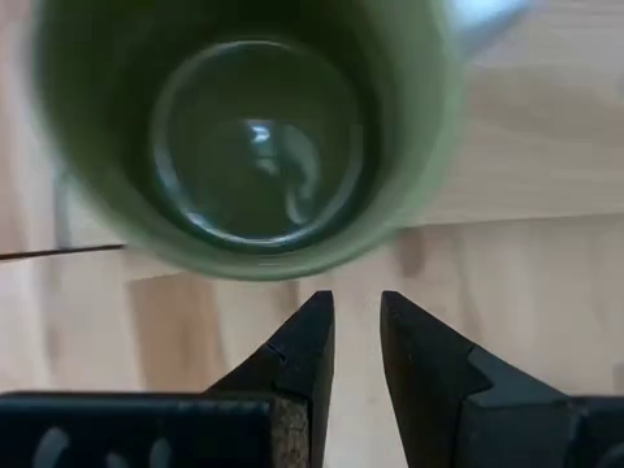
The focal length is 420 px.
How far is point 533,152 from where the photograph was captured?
0.646 feet

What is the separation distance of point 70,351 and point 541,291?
0.862 ft

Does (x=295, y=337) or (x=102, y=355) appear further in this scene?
(x=102, y=355)

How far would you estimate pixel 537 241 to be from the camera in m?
0.24

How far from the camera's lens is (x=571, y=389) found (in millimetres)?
248

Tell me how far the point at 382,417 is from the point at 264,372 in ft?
0.64

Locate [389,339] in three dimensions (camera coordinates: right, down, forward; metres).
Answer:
(0.017, 0.023, 0.092)

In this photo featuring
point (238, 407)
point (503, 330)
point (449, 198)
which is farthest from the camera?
point (503, 330)

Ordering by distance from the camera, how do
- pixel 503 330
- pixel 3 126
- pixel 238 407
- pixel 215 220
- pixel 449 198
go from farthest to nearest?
1. pixel 503 330
2. pixel 3 126
3. pixel 449 198
4. pixel 215 220
5. pixel 238 407

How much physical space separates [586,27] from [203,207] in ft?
0.67

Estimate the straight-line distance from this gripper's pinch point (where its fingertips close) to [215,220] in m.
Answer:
0.06

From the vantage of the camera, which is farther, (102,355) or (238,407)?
(102,355)

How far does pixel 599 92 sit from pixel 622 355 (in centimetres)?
16.1

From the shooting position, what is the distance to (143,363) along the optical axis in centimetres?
22.1

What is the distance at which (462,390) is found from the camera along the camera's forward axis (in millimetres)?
60

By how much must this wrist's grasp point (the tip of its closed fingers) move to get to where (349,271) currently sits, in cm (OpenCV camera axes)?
(0.7, 0.0, 12.4)

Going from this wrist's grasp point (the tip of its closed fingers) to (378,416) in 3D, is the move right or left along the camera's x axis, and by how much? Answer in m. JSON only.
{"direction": "right", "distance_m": 0.025}

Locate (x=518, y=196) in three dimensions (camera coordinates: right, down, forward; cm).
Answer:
(9.8, -1.8, 19.6)

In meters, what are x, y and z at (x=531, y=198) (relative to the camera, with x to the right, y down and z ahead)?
(0.104, -0.017, 0.197)

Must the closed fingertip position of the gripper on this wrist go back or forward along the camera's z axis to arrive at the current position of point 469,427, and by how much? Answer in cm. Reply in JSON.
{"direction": "back", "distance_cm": 5.3}

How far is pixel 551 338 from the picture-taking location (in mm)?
246

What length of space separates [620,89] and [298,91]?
17.0 centimetres

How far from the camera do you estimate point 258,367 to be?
66 mm

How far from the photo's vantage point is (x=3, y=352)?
21.3cm

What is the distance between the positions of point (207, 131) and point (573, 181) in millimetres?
172

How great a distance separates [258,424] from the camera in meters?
0.04
